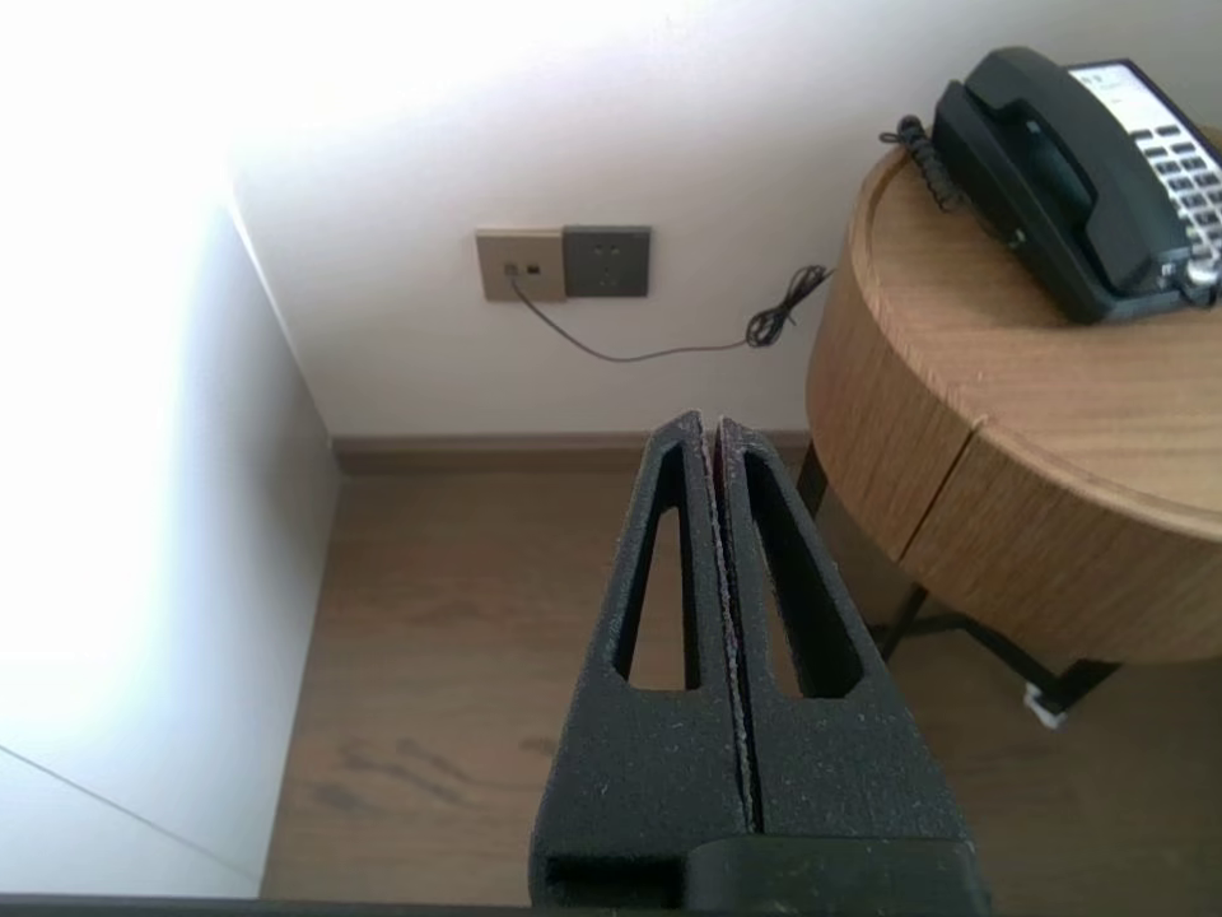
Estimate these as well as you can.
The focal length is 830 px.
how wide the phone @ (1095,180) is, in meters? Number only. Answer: 0.212
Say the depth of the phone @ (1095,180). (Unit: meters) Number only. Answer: 0.469
